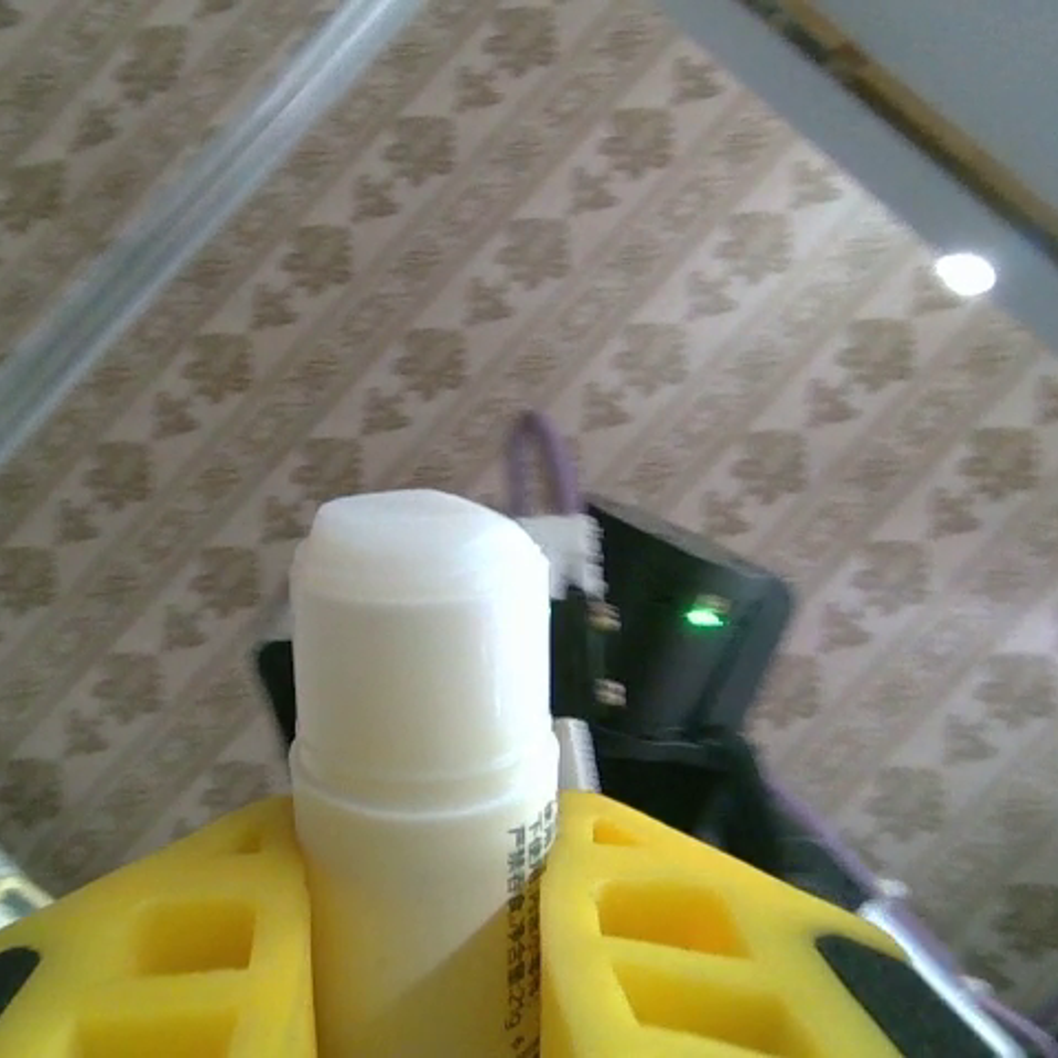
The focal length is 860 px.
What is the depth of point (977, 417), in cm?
74.3
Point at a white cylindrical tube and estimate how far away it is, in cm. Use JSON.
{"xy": [424, 759], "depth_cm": 7.1}
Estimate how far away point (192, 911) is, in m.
0.072
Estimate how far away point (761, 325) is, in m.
0.760
